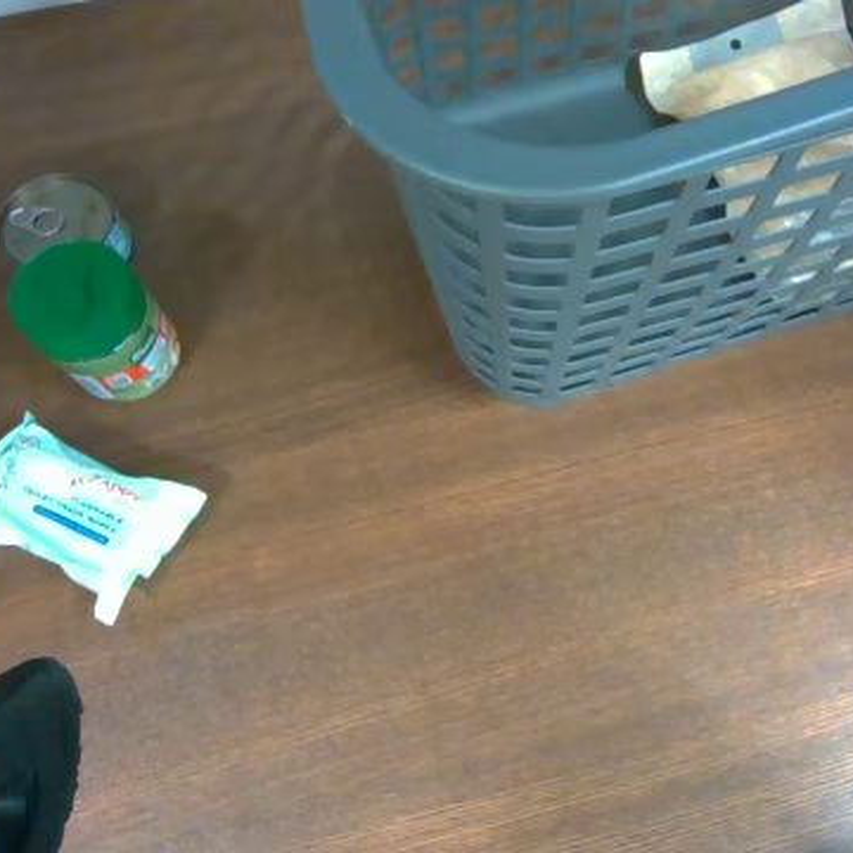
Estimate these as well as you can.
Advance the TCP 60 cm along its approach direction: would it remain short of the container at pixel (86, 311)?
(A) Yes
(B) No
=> B
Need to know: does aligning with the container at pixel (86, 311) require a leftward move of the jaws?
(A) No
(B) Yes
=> B
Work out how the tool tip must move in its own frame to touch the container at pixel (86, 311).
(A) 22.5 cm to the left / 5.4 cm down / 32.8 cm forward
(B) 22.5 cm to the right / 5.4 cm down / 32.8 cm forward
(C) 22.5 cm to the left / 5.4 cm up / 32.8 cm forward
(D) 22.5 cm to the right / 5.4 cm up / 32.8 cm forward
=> A
